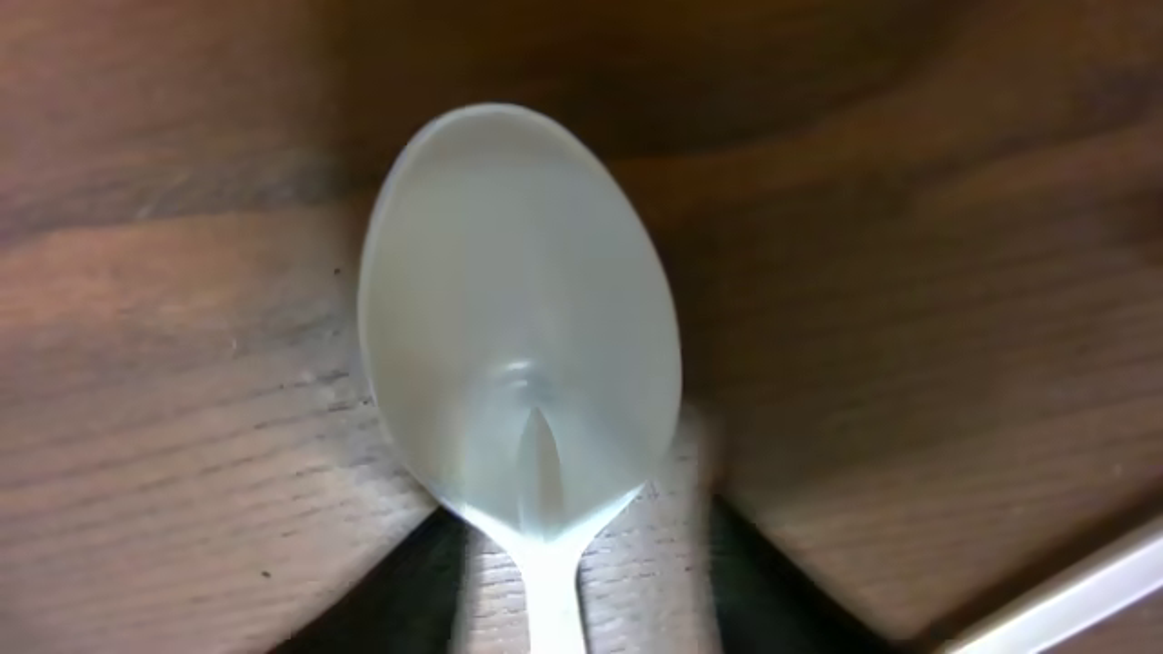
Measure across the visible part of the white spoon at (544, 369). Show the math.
Real size ≈ 4.3 cm
Endpoints: (394, 441), (674, 307)
Size in the image = √((674 - 394)² + (441 - 307)²) = 310 px
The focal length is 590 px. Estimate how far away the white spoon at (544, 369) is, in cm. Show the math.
Depth = focal length × real size / size in the image = 590 × 4.3 / 310 = 8.2 cm
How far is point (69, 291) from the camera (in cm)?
7.7
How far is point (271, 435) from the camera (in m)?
0.09
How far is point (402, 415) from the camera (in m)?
0.08
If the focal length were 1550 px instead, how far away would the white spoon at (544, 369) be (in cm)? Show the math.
Depth = focal length × real size / size in the image = 1550 × 4.3 / 310 = 21.5 cm
